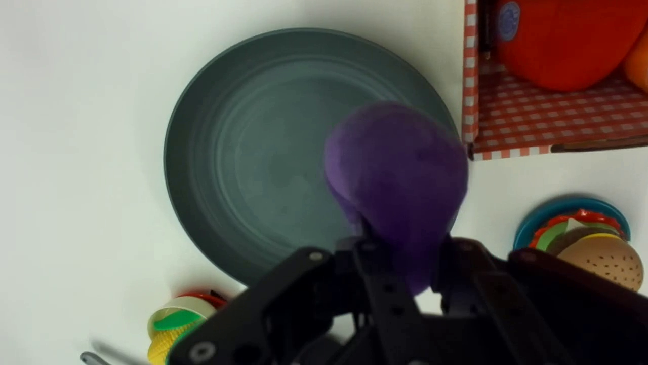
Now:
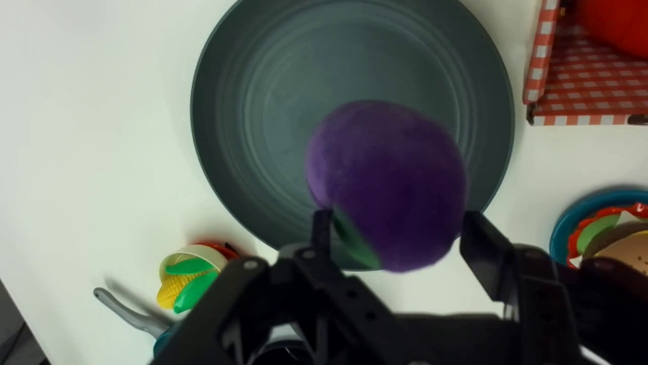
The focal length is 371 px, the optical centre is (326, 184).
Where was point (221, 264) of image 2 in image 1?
[209, 312]
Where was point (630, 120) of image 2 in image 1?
[552, 150]
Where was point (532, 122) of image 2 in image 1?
[473, 159]
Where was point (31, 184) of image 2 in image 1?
[8, 257]
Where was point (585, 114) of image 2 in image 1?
[516, 147]
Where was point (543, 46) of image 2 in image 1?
[470, 96]
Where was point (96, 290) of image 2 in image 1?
[83, 355]
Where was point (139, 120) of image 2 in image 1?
[114, 184]
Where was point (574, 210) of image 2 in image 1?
[528, 221]
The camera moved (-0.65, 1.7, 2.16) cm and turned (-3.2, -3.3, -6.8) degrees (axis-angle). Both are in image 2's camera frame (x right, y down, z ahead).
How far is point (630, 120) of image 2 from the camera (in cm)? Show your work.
Same point in image 1: (552, 150)
Lens distortion: small
Corrected for the turn = (552, 150) rotated by (3.2, 3.3, 6.8) degrees = (587, 157)
Disparity in x = 587 - 630 = -43 px
Pixels from centre = 587 - 326 = 261 px
Depth = (focal length · move right - pixels from centre · move ahead) / disparity = (371 · (-0.65) - 261 · 2.16) / (-43) = (-241.15 - 563.76) / (-43) = -804.91 / (-43) = 18.7 cm
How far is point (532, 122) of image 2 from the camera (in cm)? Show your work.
Same point in image 1: (473, 159)
Lens distortion: small
Corrected for the turn = (473, 159) rotated by (3.2, 3.3, 6.8) degrees = (502, 157)
Disparity in y = 157 - 122 = 35 px
Pixels from centre = 157 - 184 = -27 px
Depth = (focal length · move down - pixels from centre · move ahead) / disparity = (371 · 1.7 - (-27) · 2.16) / 35 = (630.7 - (-58.32)) / 35 = 689.02 / 35 = 19.7 cm
